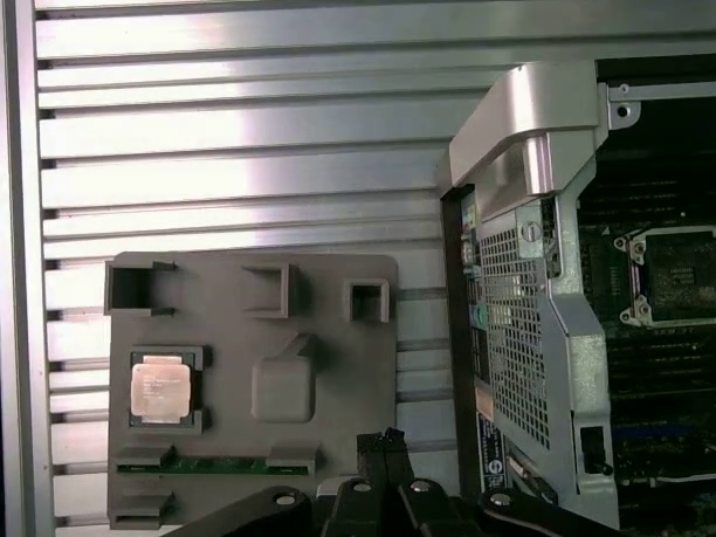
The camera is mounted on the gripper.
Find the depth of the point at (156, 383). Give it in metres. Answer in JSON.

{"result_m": 0.336}

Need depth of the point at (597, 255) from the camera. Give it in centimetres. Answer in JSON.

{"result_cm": 34.9}

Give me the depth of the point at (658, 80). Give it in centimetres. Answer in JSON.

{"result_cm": 20.2}

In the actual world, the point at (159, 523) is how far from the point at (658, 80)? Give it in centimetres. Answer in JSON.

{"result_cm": 40.2}

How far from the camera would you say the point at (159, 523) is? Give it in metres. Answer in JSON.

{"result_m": 0.328}

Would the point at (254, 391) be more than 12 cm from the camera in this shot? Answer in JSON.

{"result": true}

